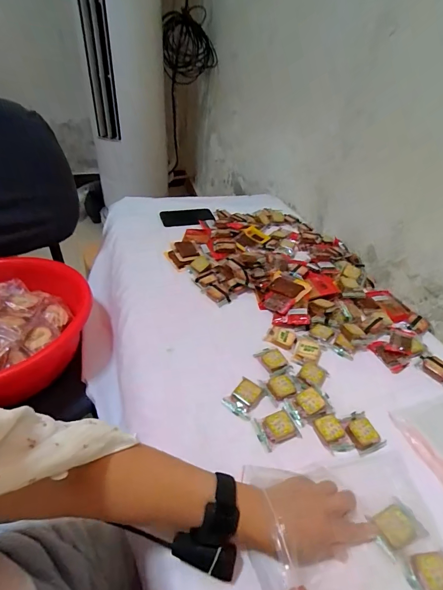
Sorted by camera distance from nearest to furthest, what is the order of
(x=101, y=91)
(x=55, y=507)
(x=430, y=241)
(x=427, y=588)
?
1. (x=55, y=507)
2. (x=427, y=588)
3. (x=430, y=241)
4. (x=101, y=91)

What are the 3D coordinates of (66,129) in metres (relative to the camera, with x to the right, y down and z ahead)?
(-1.039, -1.109, 2.274)

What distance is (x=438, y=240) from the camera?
66.4 cm

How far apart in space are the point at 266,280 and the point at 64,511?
1.822 feet

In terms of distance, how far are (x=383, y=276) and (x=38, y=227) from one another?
83.0 cm

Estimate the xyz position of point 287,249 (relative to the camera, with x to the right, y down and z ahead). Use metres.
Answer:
(0.170, -0.118, 0.874)

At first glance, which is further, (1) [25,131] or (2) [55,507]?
(1) [25,131]

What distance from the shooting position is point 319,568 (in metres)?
0.367

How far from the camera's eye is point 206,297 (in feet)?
2.415

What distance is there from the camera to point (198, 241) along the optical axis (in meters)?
0.897

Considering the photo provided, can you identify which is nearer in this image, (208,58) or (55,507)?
(55,507)

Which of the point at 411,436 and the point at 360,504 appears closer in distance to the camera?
the point at 360,504

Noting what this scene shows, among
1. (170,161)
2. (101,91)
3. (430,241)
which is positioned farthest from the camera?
(170,161)

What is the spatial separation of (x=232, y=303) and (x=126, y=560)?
459 millimetres

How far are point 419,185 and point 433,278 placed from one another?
192 millimetres

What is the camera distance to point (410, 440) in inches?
19.92

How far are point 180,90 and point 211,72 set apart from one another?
8.83 inches

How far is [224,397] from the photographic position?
0.539 meters

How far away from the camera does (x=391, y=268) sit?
799 millimetres

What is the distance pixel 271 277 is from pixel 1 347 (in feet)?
1.738

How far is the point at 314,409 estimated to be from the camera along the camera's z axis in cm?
52.6

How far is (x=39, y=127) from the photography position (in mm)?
689

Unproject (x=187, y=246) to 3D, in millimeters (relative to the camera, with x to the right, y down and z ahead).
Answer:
(-86, -123, 865)
